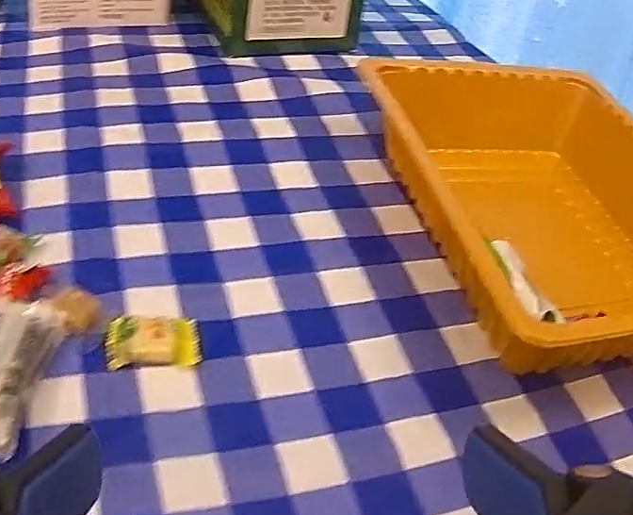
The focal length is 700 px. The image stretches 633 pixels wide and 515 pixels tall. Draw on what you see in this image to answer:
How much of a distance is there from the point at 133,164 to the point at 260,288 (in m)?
0.137

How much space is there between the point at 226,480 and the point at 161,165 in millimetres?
238

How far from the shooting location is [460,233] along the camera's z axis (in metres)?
0.357

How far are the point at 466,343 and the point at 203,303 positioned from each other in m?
0.148

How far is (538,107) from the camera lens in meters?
0.542

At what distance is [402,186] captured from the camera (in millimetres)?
493

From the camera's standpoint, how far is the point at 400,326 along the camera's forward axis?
0.390 m

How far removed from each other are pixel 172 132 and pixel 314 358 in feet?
0.719

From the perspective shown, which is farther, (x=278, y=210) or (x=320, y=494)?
(x=278, y=210)

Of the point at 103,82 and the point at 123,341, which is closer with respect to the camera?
the point at 123,341

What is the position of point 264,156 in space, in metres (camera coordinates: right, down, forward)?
(-0.037, -0.071, 0.491)

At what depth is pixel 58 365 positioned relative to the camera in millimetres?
331

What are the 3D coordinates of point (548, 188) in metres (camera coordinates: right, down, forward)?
(0.180, -0.054, 0.525)

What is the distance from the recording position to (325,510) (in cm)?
29.6

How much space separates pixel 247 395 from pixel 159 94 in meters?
0.288

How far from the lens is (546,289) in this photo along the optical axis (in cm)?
43.4

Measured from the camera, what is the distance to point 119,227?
1.354 ft

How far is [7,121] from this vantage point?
47.5cm

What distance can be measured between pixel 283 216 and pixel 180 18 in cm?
31.5

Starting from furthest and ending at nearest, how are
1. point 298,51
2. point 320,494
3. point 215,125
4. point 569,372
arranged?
point 298,51 → point 215,125 → point 569,372 → point 320,494

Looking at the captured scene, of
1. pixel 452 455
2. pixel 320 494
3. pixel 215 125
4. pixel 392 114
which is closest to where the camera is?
pixel 320 494

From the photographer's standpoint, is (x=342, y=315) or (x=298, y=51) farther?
(x=298, y=51)

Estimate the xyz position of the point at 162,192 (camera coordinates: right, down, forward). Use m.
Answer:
(-0.099, -0.042, 0.445)
